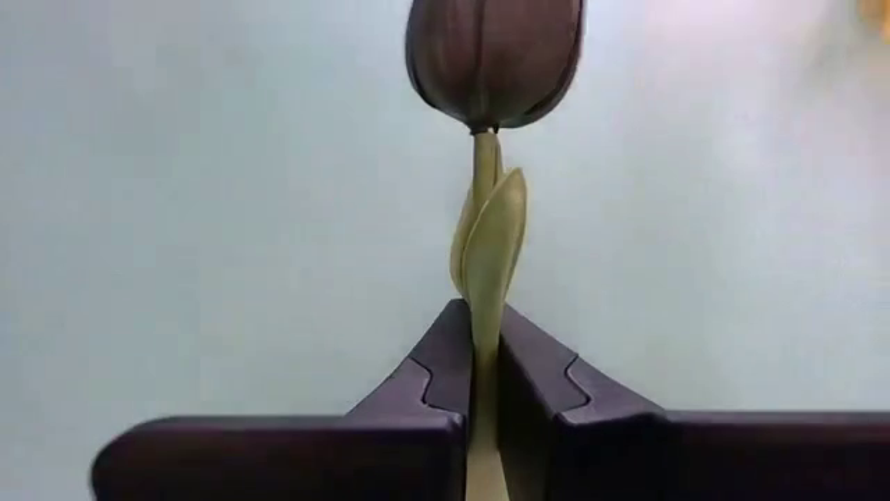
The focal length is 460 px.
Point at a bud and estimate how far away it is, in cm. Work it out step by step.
Pixel: (492, 49)
Opposite edges: (406, 65), (576, 65)
Size in the image = 576 - 406 = 170 px
Physical size ~ 3.1 cm
Depth = focal length * physical size / size in the image = 460 * 3.1 / 170 = 8.4 cm
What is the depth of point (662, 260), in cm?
19.8
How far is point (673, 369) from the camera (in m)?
0.187
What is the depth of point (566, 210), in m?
0.200
